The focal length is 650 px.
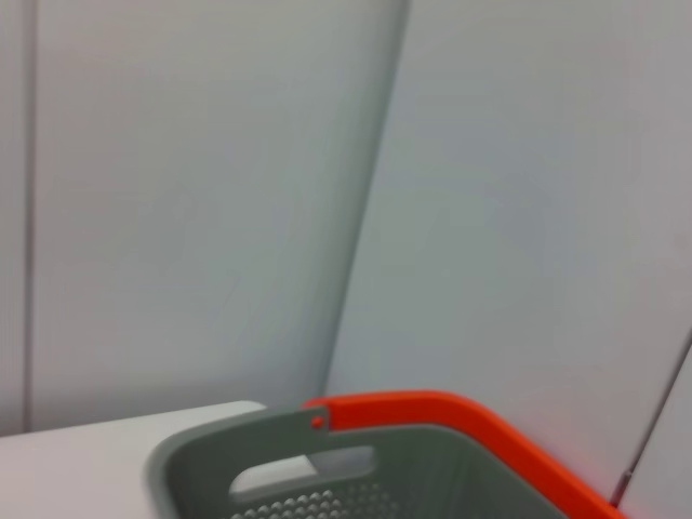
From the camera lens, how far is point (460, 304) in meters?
0.550

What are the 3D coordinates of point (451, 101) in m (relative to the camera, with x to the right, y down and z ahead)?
(0.084, -0.138, 0.562)

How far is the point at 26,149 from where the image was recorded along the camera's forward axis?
0.536m

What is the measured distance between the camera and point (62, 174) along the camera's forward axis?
560mm

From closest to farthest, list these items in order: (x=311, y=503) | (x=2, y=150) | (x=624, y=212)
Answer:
(x=624, y=212), (x=311, y=503), (x=2, y=150)

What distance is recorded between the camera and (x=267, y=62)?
612 mm

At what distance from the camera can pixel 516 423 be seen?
48.8cm

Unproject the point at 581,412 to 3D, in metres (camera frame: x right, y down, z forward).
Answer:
(0.151, 0.099, 0.437)

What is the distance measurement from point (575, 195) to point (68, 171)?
0.410 m

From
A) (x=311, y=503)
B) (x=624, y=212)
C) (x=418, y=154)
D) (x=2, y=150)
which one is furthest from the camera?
(x=418, y=154)

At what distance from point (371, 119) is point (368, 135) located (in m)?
0.018

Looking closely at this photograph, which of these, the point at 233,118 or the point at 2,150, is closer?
the point at 2,150

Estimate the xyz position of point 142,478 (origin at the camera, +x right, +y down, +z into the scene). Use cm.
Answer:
(-19.3, 19.8, 60.5)

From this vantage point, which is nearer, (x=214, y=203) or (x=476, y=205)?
(x=476, y=205)

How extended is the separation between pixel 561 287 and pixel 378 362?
26.1 cm

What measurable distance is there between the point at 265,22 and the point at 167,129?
0.430 ft

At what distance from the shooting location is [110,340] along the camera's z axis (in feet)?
2.157

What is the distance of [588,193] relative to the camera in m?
0.435

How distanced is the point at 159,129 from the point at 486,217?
29.8 cm

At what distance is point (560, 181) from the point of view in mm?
455

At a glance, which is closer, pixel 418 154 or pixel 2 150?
pixel 2 150

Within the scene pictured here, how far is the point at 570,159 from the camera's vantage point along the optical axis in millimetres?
448

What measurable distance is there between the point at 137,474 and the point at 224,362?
168 mm
